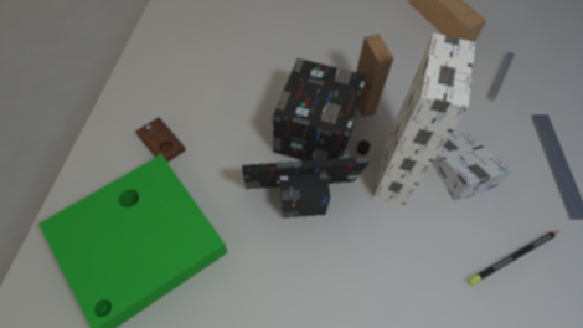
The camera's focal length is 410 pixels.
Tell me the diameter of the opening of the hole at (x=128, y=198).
1.0 in

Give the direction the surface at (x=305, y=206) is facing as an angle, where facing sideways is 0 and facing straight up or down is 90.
0°

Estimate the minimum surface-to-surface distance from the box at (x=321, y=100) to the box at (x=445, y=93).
2.0 in

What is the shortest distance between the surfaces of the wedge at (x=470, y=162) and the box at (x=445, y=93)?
0.7 in

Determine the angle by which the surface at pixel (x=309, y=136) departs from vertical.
0°

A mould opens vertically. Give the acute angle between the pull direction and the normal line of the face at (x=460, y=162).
21°

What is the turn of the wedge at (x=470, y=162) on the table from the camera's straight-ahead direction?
23°

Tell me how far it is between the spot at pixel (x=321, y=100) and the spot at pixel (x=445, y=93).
6.9 in

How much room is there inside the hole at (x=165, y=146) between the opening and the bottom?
0.3 in

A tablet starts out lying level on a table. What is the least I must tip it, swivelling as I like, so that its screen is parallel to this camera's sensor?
31°

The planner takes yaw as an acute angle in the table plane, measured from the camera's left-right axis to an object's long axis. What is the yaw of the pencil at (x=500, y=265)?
28°

